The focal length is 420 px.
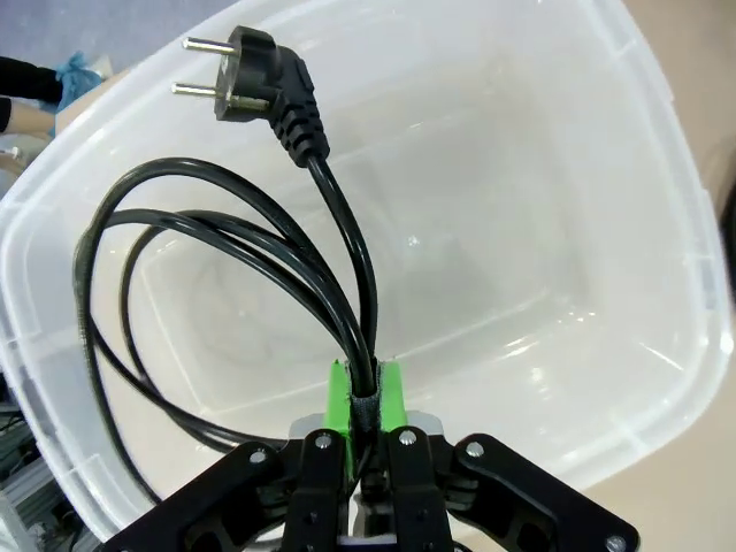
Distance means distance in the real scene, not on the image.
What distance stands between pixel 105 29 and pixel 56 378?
1.621 meters

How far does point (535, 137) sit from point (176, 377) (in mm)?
277

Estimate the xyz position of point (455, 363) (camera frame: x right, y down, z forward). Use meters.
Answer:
(0.054, 0.048, 0.241)

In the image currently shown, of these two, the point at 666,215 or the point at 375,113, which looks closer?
the point at 666,215

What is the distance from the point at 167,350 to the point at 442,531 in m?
0.247

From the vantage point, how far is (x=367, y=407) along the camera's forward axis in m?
0.136

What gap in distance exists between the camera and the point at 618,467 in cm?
12.9

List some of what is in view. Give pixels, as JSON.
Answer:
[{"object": "clear plastic bin", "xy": [598, 288]}, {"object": "thick black cable", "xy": [216, 236]}]

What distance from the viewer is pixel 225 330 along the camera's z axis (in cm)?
25.9

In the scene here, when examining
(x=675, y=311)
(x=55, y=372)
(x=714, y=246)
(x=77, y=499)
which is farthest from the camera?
(x=55, y=372)

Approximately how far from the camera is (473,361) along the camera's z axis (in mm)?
239

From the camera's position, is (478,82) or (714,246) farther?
(478,82)

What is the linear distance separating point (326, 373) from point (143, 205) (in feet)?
0.513

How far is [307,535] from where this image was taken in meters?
0.074

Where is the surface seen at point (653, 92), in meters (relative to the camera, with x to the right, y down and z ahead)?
(0.100, -0.066, 0.109)

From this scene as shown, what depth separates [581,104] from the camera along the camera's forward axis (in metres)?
0.152

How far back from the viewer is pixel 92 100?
0.259 meters

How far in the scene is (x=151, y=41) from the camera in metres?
1.139
